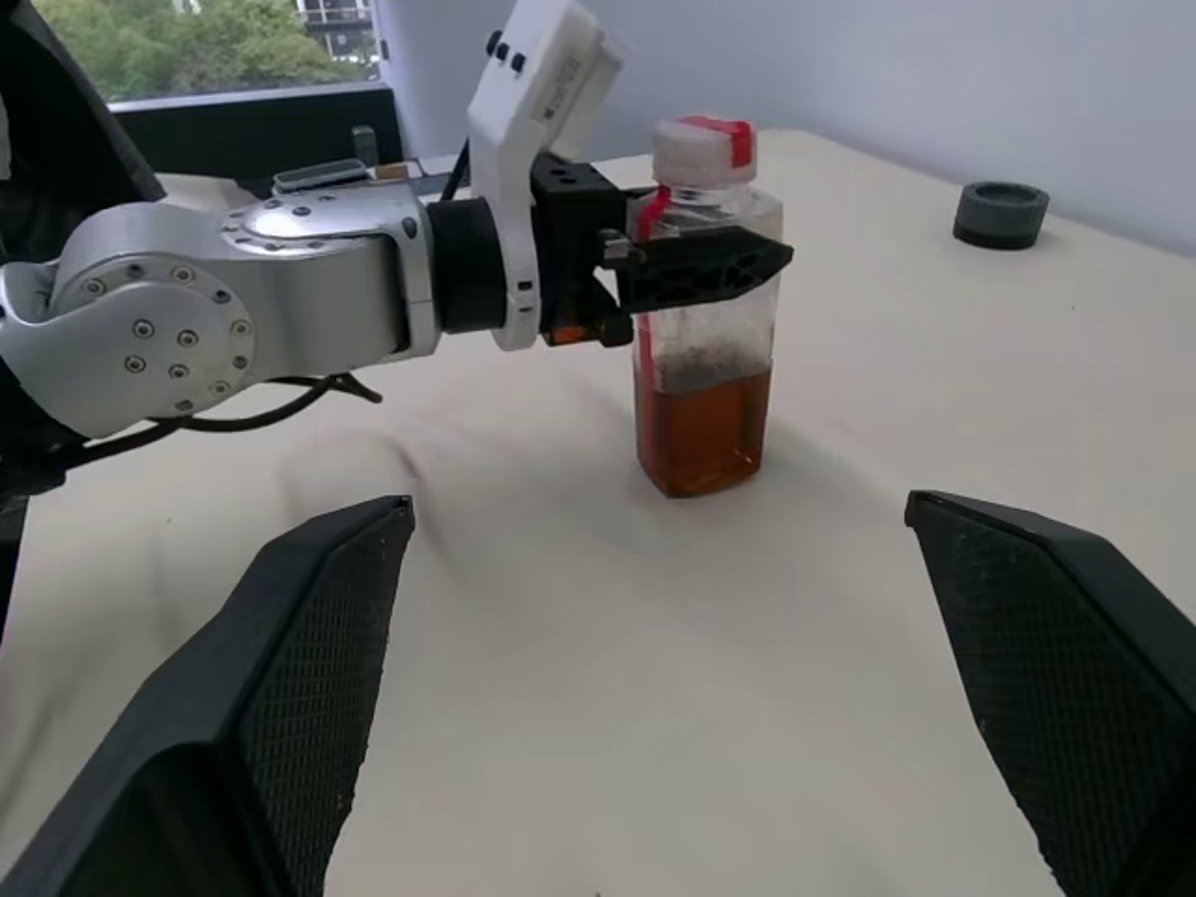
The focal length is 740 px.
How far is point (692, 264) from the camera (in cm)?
26.2
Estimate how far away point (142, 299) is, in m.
0.218
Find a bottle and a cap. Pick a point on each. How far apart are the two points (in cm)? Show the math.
Bottle: at (703, 355), depth ≈ 30.3 cm
Cap: at (707, 154), depth ≈ 26.0 cm
Offset in the image plane ≈ 6.6 cm
Depth offset = 30.3 - 26.0 = 4.3 cm
Straight-line distance = √(offset in the image plane² + depth offset²) = √(6.6² + 4.3²) = 7.9 cm
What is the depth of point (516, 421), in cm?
39.9
